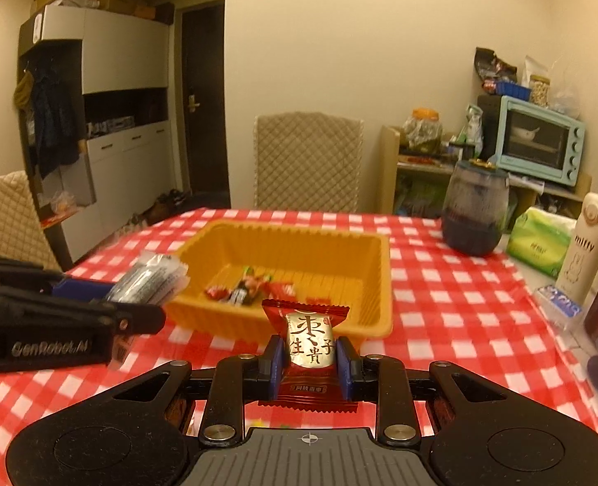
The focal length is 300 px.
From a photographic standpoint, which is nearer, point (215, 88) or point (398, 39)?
point (398, 39)

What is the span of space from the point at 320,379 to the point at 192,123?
3389mm

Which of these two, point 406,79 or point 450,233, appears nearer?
point 450,233

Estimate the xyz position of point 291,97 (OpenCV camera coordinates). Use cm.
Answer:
(-4.0, -67.2, 130.9)

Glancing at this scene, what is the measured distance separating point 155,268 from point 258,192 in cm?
108.9

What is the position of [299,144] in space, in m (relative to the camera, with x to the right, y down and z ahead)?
(-0.002, -0.389, 1.180)

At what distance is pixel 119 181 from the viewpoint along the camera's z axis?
7.370ft

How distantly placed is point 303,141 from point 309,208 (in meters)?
0.28

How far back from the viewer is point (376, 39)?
1.14 meters

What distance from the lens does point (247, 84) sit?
1.31m

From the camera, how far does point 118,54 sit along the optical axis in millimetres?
1882

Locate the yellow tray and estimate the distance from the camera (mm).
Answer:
(382, 273), 337 mm

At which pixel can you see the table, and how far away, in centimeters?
(454, 314), 35.9 centimeters

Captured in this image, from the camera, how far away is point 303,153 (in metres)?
1.19

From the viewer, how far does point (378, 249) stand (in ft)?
1.34

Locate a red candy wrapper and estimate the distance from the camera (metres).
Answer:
[310,335], 0.135 metres

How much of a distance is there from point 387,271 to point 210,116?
3.10 m

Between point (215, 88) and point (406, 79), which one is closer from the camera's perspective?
point (406, 79)

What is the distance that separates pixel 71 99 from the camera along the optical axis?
1.59 m

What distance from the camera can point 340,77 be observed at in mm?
1239
